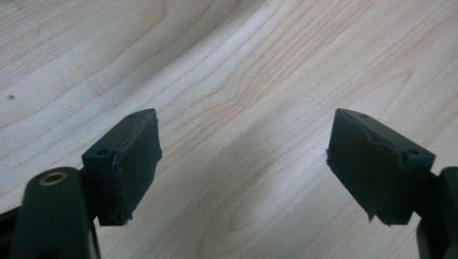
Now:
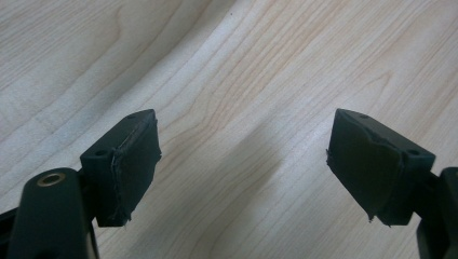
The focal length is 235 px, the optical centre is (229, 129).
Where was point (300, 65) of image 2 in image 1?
[326, 56]
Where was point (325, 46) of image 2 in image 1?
[351, 42]
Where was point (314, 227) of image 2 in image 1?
[330, 206]
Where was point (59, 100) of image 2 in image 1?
[109, 67]
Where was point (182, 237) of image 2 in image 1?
[206, 201]
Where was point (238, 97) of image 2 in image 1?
[267, 80]
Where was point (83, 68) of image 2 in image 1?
[131, 41]
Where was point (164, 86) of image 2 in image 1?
[201, 64]
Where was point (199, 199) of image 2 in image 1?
[225, 168]
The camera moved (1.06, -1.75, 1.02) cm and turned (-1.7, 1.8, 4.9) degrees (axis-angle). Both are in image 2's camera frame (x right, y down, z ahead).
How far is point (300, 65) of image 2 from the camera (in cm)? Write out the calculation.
Match in image 1: (326, 56)
Lens distortion: small
Corrected for the turn = (326, 56) rotated by (1.7, -1.8, -4.9) degrees = (312, 41)
Shift in y = 41 - 65 = -24 px
Pixels from centre = 41 - 129 = -88 px
Depth = (focal length * move down - pixels from centre * move ahead) / shift = (235 * (-1.75) - (-88) * 1.02) / (-24) = (-411.25 - (-89.76)) / (-24) = -321.49 / (-24) = 13.4 cm
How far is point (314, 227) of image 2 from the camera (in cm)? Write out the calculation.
Match in image 1: (330, 206)
Lens distortion: small
Corrected for the turn = (330, 206) rotated by (1.7, -1.8, -4.9) degrees = (326, 189)
Shift in y = 189 - 227 = -38 px
Pixels from centre = 189 - 129 = 60 px
Depth = (focal length * move down - pixels from centre * move ahead) / shift = (235 * (-1.75) - 60 * 1.02) / (-38) = (-411.25 - 61.2) / (-38) = -472.45 / (-38) = 12.4 cm
